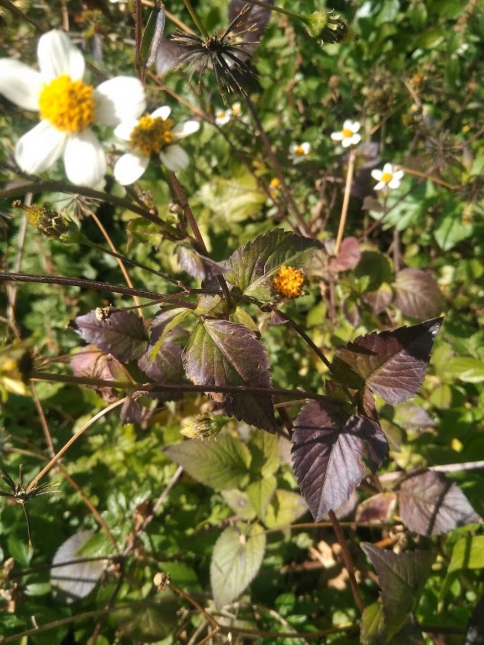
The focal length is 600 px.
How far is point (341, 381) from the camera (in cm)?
21.2
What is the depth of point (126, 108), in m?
0.168
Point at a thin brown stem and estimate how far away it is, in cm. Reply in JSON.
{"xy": [347, 560], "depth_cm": 23.4}
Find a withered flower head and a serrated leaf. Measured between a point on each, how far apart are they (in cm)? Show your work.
Withered flower head: pixel (222, 54), depth ~ 19.8 cm
Serrated leaf: pixel (333, 454), depth ~ 19.9 cm
Offset across the image ~ 13.7 cm
Depth offset = 19.9 - 19.8 = 0.1 cm
Distance = sqrt(offset across the image**2 + depth offset**2) = sqrt(13.7**2 + 0.1**2) = 13.7 cm
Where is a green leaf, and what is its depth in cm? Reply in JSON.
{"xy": [231, 369], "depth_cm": 18.7}
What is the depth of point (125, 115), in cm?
16.8
